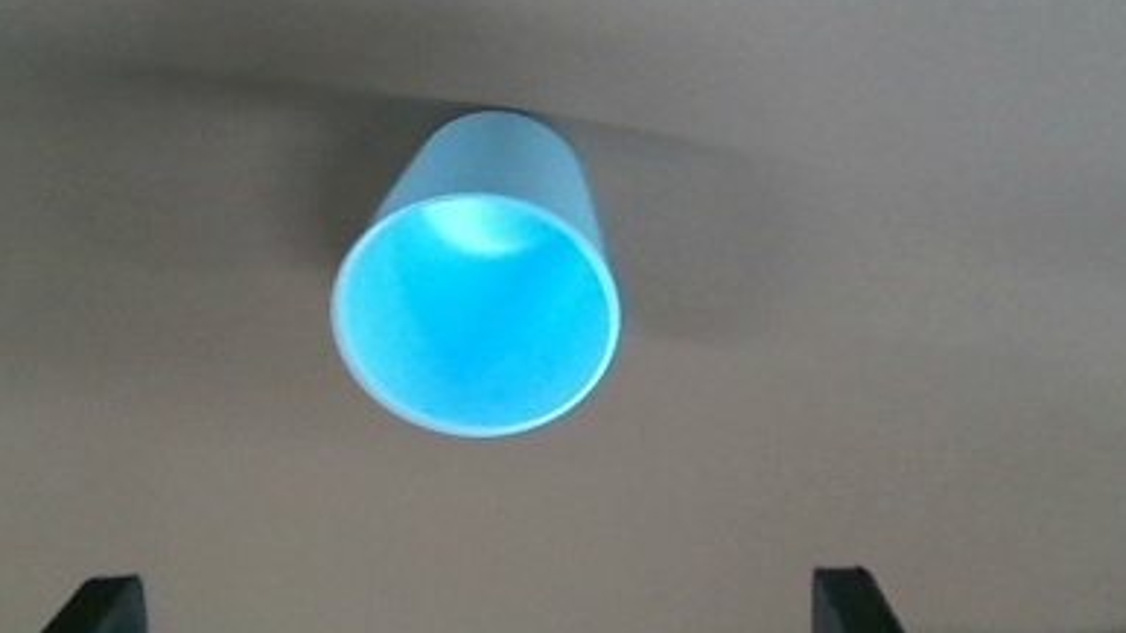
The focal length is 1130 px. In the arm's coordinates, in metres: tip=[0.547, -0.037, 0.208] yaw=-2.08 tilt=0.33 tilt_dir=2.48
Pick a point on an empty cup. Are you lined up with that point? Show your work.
Empty cup: at (474, 281)
Where the gripper would land: (552, 73)
Offset right in the picture ≈ -0.025 m
Offset up in the picture ≈ -0.069 m
Picture right, in the arm's axes = (cos(yaw), sin(yaw)) = (cos(-2.08), sin(-2.08)) = (-0.487, -0.873)
Picture up, in the arm's axes = (-sin(yaw), cos(yaw)) = (0.873, -0.487)
Move = offset right × picture right + offset up × picture up = -0.025 × (-0.487, -0.873) + (-0.069) × (0.873, -0.487) = (-0.048, 0.055) m
Target = tip + move = (0.547, -0.037) + (-0.048, 0.055) = (0.499, 0.018) m
Distance to move = √((-0.048)² + 0.055²) = 0.073 m
Lined up (within 0.02 m)? 0.073 ≥ 0.02, so no
